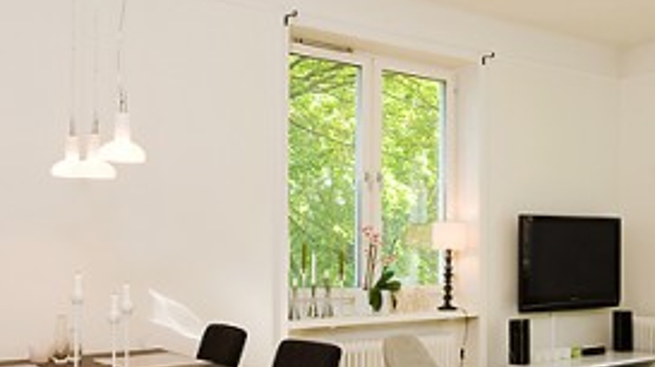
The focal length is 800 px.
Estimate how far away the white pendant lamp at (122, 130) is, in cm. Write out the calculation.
Edges: (119, 93), (142, 163)
Actual size ≈ 26.3 cm
Apparent size = √((142 − 119)² + (163 − 93)²) = 74 px
Depth = focal length × actual size ÷ apparent size = 800 × 26.3 ÷ 74 = 284.3 cm
